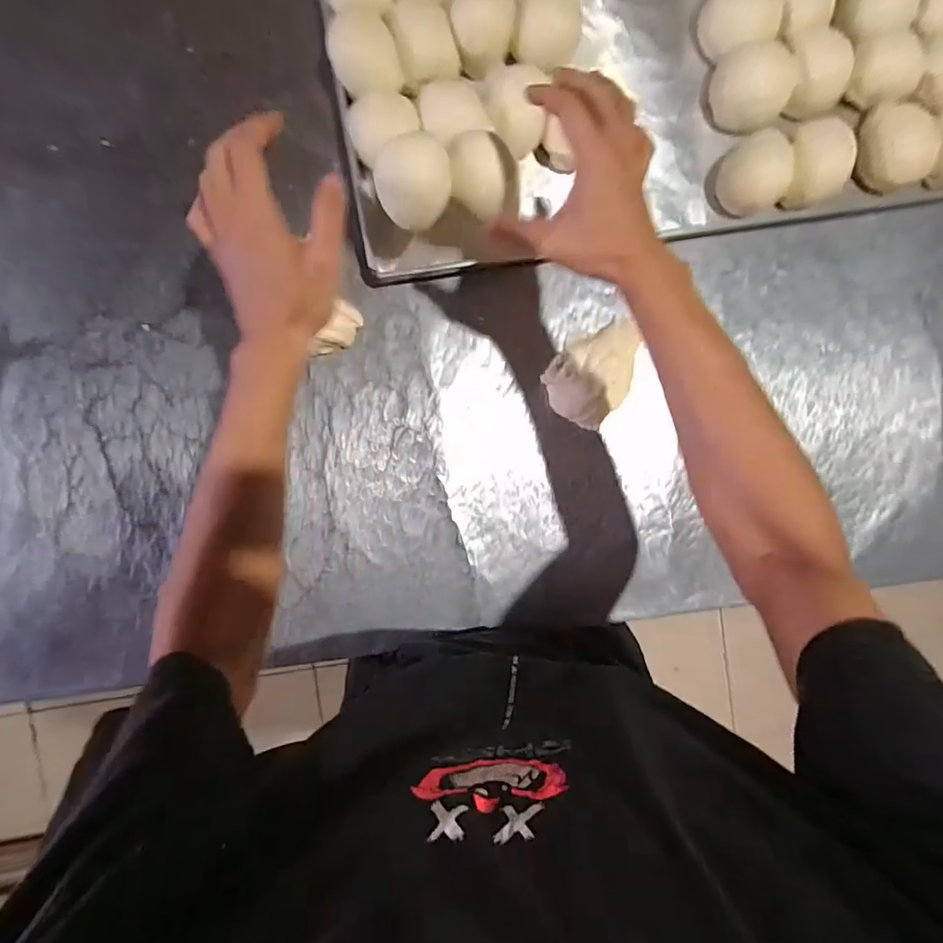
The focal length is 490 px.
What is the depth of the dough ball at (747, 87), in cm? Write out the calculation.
Edge pixels: (708, 80), (800, 79)
Physical span ≈ 9.8 cm
Span in the image = sqrt((800 - 708)^2 + (80 - 79)^2) = 92 px
Distance from the camera = focal length * physical span / span in the image = 490 * 9.8 / 92 = 52.2 cm
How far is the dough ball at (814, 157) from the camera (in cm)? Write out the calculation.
Edge pixels: (828, 116), (810, 207)
Physical span ≈ 10.1 cm
Span in the image = sqrt((828 - 810)^2 + (207 - 116)^2) = 93 px
Distance from the camera = focal length * physical span / span in the image = 490 * 10.1 / 93 = 53.2 cm
